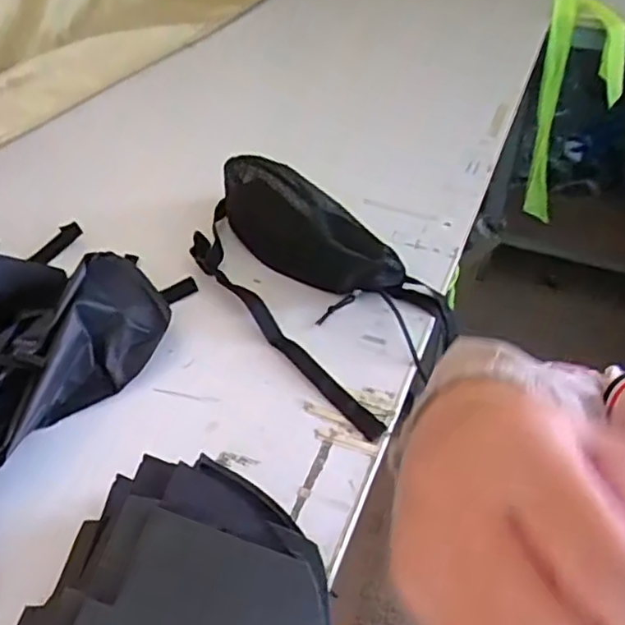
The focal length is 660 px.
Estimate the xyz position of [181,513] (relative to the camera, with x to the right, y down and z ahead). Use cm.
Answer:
(-10.4, 15.9, 50.5)

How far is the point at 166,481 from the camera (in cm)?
52.2

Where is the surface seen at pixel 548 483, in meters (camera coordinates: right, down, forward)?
(0.059, 0.043, 0.166)

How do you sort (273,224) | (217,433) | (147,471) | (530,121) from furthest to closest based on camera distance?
1. (530,121)
2. (273,224)
3. (217,433)
4. (147,471)

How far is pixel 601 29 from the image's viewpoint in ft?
4.700

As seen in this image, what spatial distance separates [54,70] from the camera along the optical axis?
3.806 feet

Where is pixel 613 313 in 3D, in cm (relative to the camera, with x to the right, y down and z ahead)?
(77.6, 0.5, 173.5)

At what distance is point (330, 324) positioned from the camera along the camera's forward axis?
0.780m

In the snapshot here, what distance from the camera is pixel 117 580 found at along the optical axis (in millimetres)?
474

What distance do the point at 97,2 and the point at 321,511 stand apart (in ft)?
3.668

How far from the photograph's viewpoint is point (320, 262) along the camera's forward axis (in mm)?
792

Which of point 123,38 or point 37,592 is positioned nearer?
point 37,592

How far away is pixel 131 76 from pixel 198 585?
1.050 meters

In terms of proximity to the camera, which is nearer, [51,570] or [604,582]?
[604,582]

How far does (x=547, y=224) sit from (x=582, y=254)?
0.132 m

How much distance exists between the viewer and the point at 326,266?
2.598ft

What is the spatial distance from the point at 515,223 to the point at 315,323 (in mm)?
1027

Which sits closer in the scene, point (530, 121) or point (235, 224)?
point (235, 224)

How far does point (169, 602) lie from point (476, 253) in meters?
1.106

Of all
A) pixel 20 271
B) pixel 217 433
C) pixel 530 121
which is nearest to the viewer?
pixel 217 433

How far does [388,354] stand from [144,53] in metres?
0.814

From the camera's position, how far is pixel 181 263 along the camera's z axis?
832mm

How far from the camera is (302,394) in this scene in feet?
2.310
